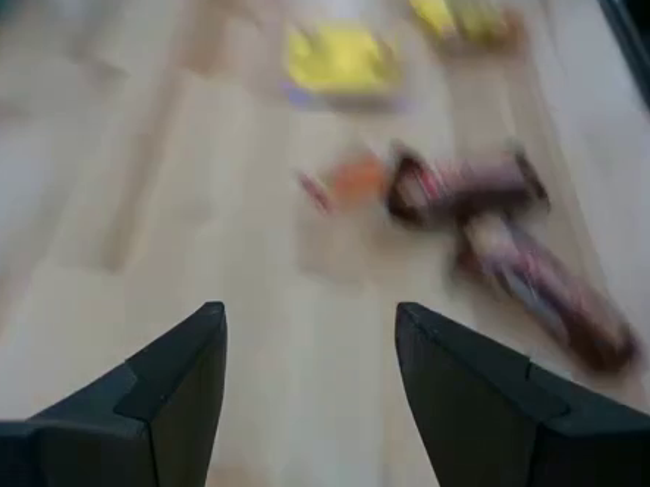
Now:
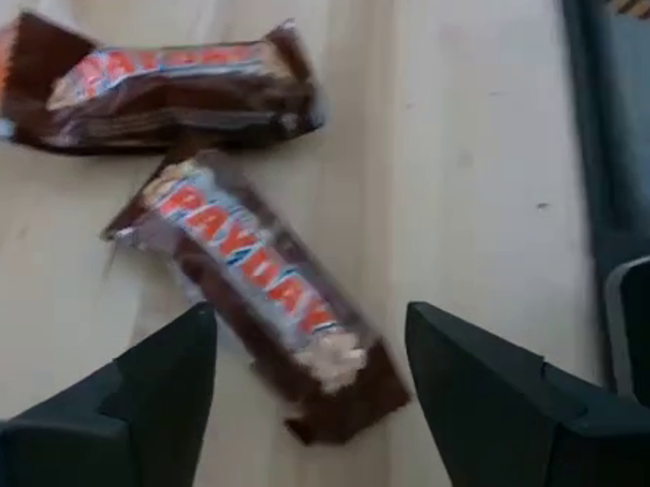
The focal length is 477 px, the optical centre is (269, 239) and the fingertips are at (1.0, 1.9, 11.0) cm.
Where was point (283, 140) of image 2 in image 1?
[530, 208]
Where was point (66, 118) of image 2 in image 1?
[419, 204]
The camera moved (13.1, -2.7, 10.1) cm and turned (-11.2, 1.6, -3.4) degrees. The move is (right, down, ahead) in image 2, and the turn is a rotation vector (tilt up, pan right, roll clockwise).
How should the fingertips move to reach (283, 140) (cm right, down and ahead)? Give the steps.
In image 1: (530, 208)
Lens distortion: small
Without the rotation = (530, 208) rotated by (11.2, -1.6, 3.4) degrees = (524, 129)
Shift in x = 524 - 283 = 241 px
Pixels from centre = 524 - 269 = 255 px
Depth = (focal length * move right - pixels from centre * move ahead) / shift = (477 * 13.1 - 255 * 10.1) / 241 = (6248.7 - 2575.5) / 241 = 3673.2 / 241 = 15.2 cm
Right of the camera = (x - centre x) * depth / focal length = (283 - 269) * 15.2 / 477 = 0.4 cm
Down from the camera = (y - centre y) * depth / focal length = (140 - 239) * 15.2 / 477 = -3.2 cm
From the fingertips = (right, down, depth) - fingertips = (0.4, -3.2, 15.2) - (1.0, 1.9, 11.0) = (-0.6, -5.1, 4.2) cm
Would the fingertips close on that exact spot? no
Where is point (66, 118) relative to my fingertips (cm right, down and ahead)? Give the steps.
In image 1: (419, 204)
Lens distortion: small
Without the rotation = (419, 204) rotated by (11.2, -1.6, 3.4) degrees = (414, 117)
Shift in x = 414 - 66 = 348 px
Pixels from centre = 414 - 269 = 145 px
Depth = (focal length * move right - pixels from centre * move ahead) / shift = (477 * 13.1 - 145 * 10.1) / 348 = (6248.7 - 1464.5) / 348 = 4784.2 / 348 = 13.7 cm
Right of the camera = (x - centre x) * depth / focal length = (66 - 269) * 13.7 / 477 = -5.8 cm
Down from the camera = (y - centre y) * depth / focal length = (118 - 239) * 13.7 / 477 = -3.5 cm
From the fingertips = (right, down, depth) - fingertips = (-5.8, -3.5, 13.7) - (1.0, 1.9, 11.0) = (-6.8, -5.4, 2.7) cm
Would the fingertips close on that exact spot? no
